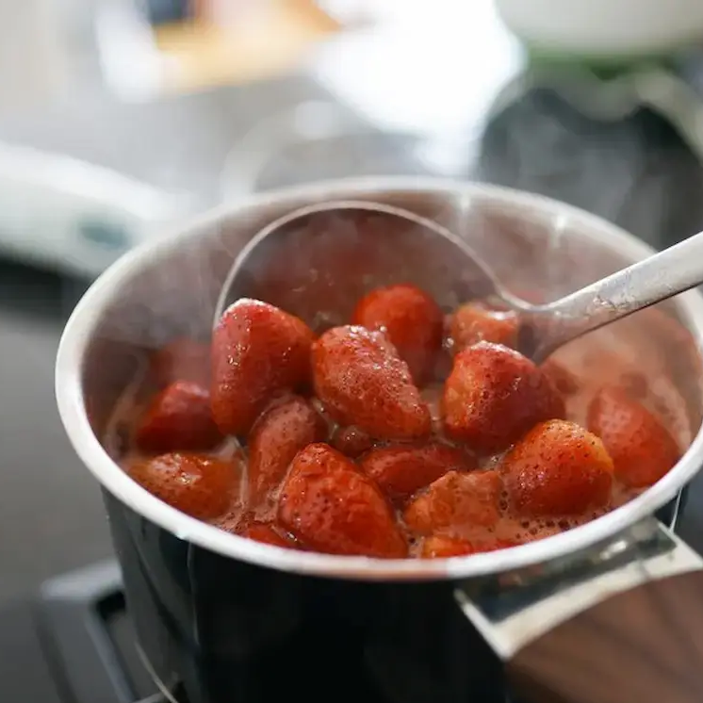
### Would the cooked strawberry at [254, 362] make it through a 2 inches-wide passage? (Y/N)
Y.

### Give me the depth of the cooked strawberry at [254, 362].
Around 16.1 inches.

